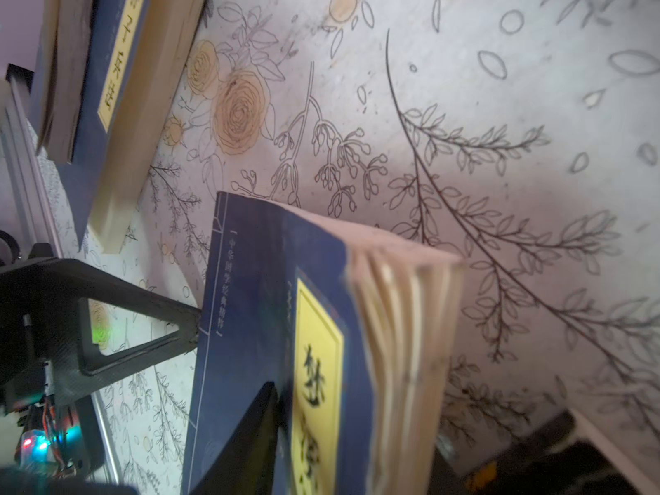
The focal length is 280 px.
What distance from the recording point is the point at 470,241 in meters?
0.09

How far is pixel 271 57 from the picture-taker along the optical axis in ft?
0.41

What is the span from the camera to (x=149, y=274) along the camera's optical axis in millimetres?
182

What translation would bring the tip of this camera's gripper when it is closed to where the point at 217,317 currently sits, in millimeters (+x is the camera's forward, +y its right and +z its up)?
(35, -52, 18)

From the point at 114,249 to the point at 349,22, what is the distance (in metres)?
0.20

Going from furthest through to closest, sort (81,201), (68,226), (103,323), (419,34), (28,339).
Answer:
(68,226) → (103,323) → (81,201) → (28,339) → (419,34)

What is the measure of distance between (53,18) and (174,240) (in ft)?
0.55

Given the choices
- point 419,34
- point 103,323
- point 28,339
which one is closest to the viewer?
point 419,34

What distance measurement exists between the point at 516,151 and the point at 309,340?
7.8cm

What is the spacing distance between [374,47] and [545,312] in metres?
0.10

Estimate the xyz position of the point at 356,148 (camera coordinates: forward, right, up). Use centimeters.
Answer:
(10.6, 1.0, 3.6)

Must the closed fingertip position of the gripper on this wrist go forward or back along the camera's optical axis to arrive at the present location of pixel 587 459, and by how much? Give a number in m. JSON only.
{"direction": "back", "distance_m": 0.031}

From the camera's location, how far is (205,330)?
0.13m

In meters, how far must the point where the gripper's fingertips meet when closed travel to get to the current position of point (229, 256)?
0.07

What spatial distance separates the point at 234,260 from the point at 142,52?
122 millimetres

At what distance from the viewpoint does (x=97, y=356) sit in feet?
0.48

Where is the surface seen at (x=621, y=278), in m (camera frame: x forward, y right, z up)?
(0.071, 0.074, -0.007)

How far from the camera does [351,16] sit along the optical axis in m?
0.10

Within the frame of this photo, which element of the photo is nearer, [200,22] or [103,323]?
[200,22]

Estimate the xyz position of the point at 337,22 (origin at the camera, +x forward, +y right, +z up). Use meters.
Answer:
(0.108, 0.003, 0.084)

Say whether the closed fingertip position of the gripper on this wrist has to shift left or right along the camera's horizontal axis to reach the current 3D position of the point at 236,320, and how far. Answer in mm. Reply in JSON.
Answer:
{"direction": "left", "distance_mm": 39}

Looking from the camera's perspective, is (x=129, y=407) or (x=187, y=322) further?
(x=129, y=407)

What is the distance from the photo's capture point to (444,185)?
0.299 ft

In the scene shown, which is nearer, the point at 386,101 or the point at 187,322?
the point at 386,101

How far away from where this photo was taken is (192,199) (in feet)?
0.52

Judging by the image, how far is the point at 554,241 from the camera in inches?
3.04

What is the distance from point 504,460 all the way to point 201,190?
0.542 ft
